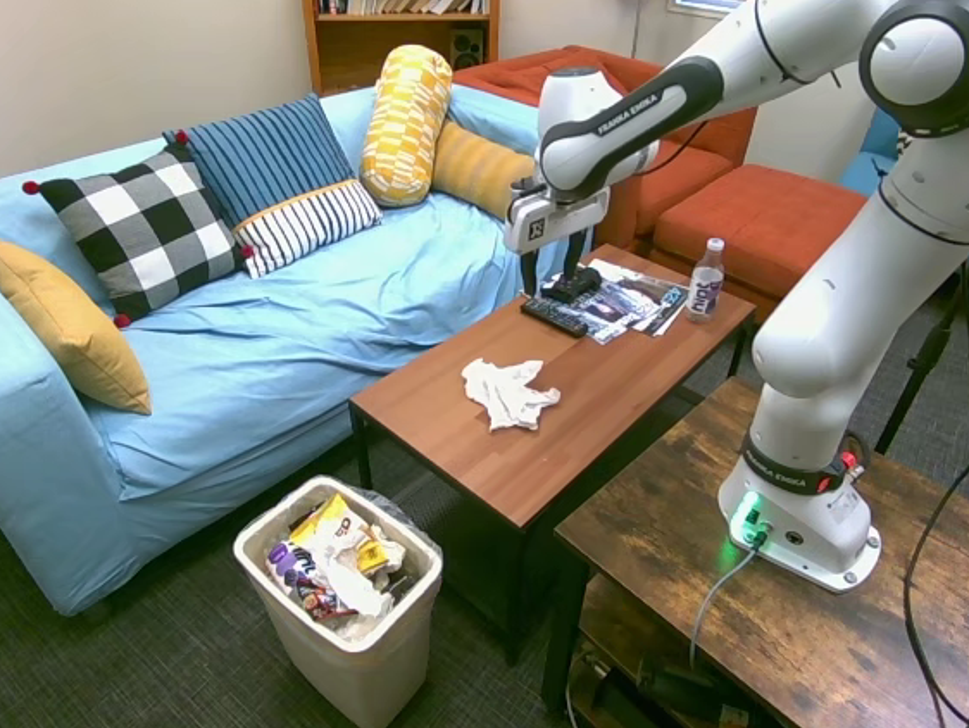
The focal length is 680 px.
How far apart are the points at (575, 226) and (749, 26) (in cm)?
42.7
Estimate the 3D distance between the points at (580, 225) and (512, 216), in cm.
14.4
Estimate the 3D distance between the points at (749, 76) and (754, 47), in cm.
2.9
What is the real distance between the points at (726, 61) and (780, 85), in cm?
6.2
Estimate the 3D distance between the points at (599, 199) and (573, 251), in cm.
9.5
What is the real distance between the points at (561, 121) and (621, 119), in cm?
16.3
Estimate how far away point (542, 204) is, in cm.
100.2
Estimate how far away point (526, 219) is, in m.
0.994
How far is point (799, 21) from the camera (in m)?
0.660
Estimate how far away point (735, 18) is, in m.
0.717
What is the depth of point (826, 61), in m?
0.685
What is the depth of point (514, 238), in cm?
100.7
